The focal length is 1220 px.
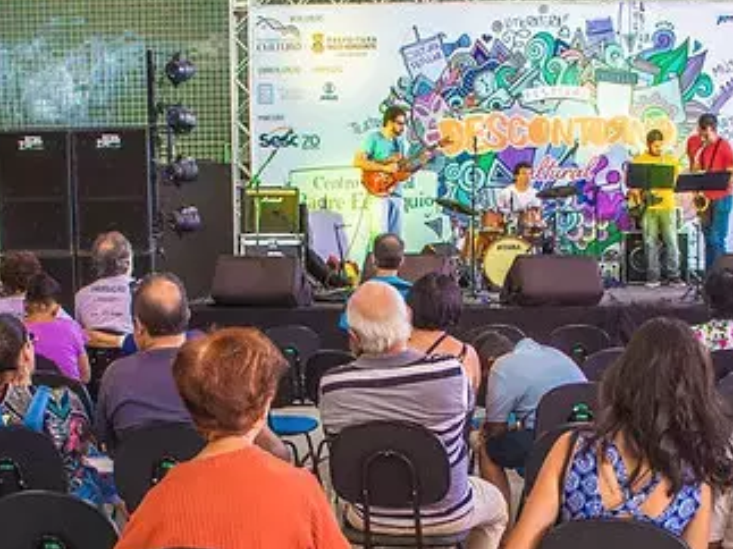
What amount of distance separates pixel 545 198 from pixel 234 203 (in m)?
3.37

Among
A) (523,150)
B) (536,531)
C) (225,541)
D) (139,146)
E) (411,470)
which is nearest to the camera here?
(225,541)

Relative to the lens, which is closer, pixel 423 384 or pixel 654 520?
pixel 654 520

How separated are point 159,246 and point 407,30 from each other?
4075 millimetres

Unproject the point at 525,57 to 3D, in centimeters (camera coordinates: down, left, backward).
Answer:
(-230, -170, -1322)

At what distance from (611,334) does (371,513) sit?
5070mm

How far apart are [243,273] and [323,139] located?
448 centimetres

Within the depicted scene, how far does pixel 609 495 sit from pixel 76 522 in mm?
1230

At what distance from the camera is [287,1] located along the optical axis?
44.9 feet

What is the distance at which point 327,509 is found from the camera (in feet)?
7.76

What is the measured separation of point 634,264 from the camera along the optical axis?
11.3 m

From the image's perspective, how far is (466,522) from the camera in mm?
3833

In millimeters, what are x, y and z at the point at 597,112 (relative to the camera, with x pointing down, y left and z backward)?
(-1706, -2453, -13013)

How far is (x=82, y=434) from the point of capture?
4141 millimetres

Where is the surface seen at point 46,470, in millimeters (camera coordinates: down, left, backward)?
(605, 982, -3763)

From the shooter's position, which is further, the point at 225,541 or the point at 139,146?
the point at 139,146

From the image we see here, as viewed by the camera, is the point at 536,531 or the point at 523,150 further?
the point at 523,150

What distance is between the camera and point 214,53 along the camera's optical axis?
47.4 ft

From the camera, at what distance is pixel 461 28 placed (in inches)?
523

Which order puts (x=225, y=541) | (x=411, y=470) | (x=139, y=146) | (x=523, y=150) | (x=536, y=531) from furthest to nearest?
(x=523, y=150) > (x=139, y=146) > (x=411, y=470) > (x=536, y=531) > (x=225, y=541)

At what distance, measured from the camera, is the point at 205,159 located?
46.5 feet

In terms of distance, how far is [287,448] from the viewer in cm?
526

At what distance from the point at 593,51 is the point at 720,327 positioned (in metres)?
8.25
